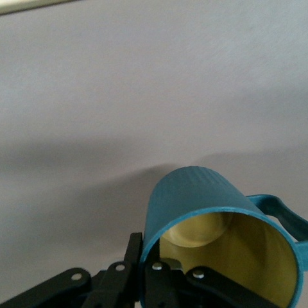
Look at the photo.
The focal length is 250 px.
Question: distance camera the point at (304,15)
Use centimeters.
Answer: 22.7 centimeters.

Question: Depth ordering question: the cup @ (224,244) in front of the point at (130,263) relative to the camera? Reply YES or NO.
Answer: NO.

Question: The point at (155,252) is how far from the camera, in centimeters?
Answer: 13.3 centimeters.

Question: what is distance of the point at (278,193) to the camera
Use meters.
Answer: 0.269 meters.

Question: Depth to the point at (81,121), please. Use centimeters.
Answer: 25.6 centimeters.

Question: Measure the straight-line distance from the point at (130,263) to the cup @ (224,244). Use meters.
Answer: 0.103 meters.

